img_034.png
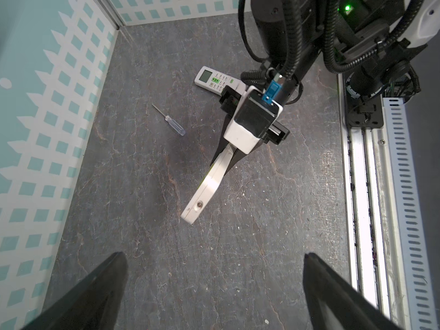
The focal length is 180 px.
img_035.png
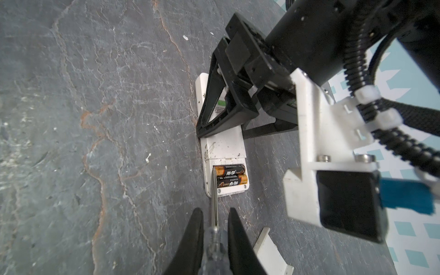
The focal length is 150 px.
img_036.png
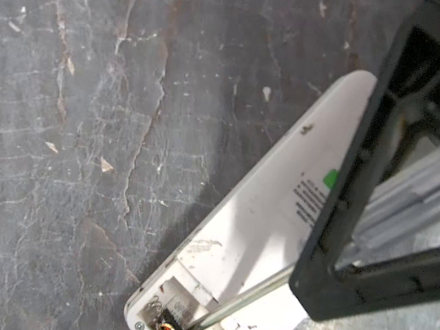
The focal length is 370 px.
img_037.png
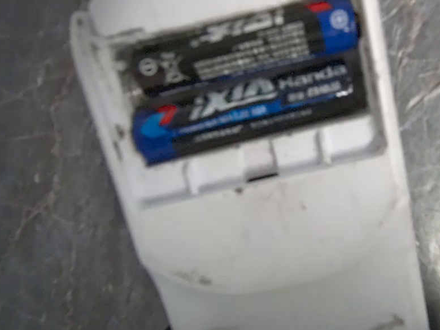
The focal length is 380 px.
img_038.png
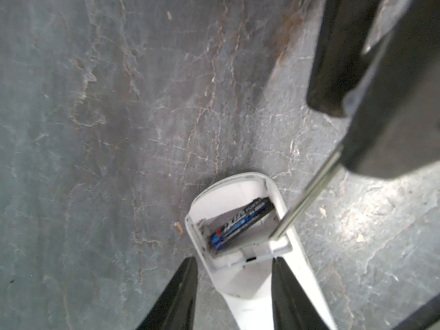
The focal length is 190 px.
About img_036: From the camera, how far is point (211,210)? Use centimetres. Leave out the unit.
16.3
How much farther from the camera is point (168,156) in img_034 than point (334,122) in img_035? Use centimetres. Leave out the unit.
40.2
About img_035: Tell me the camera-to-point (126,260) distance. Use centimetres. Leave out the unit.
11.2
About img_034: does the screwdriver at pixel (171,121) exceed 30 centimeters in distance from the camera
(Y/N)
Y
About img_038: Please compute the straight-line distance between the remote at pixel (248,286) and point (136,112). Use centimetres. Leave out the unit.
11.7
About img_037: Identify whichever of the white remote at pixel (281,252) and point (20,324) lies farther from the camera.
point (20,324)
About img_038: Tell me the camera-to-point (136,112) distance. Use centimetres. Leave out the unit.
12.6
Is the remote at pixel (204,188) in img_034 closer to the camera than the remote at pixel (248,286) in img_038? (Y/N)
N
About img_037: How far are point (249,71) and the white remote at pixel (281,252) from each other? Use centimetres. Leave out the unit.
3.3
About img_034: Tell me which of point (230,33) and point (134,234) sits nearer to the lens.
point (134,234)
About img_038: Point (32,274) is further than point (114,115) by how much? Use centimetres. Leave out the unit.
6.1
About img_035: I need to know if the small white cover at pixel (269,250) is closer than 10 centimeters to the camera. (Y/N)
N
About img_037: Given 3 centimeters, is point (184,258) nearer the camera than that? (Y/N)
N
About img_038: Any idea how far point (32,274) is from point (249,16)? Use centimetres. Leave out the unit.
26.6
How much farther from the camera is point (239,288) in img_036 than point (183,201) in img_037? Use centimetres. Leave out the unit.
7.1
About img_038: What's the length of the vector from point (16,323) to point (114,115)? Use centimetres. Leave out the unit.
24.5
